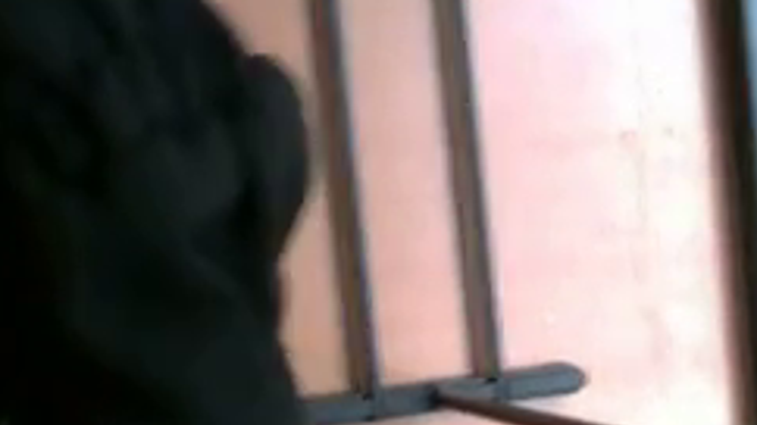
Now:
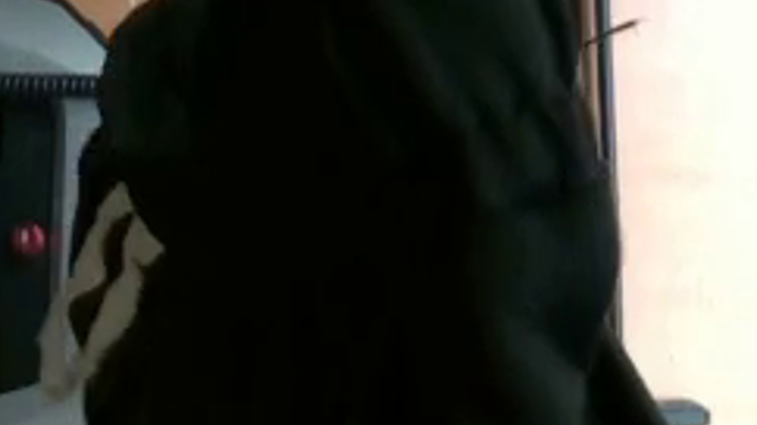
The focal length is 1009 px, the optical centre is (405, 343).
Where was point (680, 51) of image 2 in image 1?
[535, 20]
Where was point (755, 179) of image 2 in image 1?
[614, 144]
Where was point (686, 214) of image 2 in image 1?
[550, 181]
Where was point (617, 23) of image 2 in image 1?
out of view
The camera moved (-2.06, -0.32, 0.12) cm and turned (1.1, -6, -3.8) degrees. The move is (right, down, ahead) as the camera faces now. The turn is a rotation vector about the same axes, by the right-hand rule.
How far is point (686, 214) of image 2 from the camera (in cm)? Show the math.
In image 1: (550, 181)
Lens distortion: small
Corrected for the turn = (550, 181) rotated by (-1.1, 6, 3.8) degrees = (669, 211)
Disparity in x = 669 − 686 = -17 px
Pixels from centre = 669 − 405 = 264 px
Depth = (focal length × move right − pixels from centre × move ahead) ÷ disparity = (1009 × (-2.06) − 264 × 0.12) ÷ (-17) = (-2078.54 − 31.68) ÷ (-17) = -2110.22 ÷ (-17) = 124.1 cm
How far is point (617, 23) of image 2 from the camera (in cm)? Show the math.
In image 1: out of view, so can't triangulate
Estimated depth ≈ 121.5 cm
